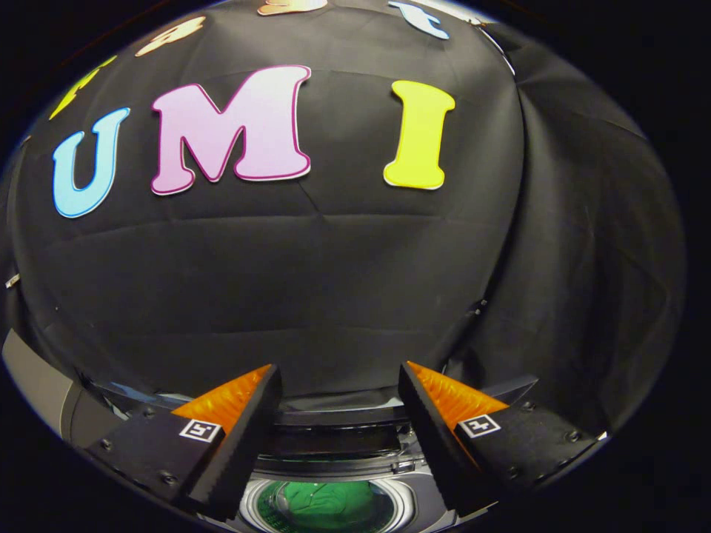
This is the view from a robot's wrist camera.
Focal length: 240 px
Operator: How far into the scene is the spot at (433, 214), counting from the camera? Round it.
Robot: 55 cm
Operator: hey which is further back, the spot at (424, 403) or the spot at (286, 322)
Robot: the spot at (286, 322)
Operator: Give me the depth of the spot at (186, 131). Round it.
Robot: 33 cm
